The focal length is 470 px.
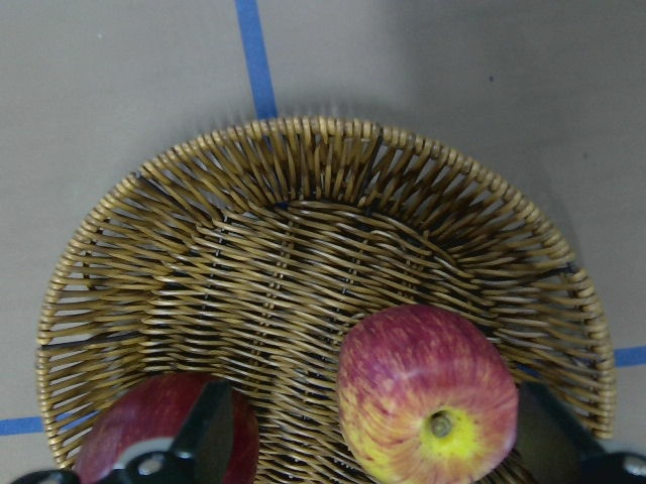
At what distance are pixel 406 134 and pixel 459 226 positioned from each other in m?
0.06

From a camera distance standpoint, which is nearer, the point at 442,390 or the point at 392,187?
the point at 442,390

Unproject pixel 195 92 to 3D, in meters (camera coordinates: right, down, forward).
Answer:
(-0.068, -0.075, 0.236)

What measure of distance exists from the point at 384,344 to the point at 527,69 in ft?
0.48

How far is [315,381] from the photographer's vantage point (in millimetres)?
259

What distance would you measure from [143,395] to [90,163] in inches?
4.86

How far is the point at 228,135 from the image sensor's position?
7.72 inches

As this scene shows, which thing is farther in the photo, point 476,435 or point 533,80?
point 533,80

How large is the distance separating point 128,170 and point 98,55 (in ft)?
0.19

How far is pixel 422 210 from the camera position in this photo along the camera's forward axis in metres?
0.23

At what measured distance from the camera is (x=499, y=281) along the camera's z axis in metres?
0.23

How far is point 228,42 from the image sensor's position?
0.754 feet

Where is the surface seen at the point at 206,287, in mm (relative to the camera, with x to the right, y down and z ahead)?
(-67, 25, 252)

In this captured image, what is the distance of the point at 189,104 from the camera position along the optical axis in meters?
0.24

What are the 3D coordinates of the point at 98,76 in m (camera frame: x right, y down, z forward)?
(-0.118, -0.084, 0.238)

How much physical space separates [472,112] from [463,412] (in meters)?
0.14

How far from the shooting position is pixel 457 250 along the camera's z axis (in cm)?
23.2

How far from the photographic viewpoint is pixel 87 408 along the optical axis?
0.805 ft

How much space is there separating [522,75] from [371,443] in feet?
0.59

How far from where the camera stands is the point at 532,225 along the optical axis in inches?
7.70

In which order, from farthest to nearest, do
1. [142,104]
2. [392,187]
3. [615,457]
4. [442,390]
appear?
[142,104] → [392,187] → [442,390] → [615,457]

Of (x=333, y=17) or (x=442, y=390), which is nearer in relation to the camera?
(x=442, y=390)

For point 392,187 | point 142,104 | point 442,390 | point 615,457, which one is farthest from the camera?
point 142,104
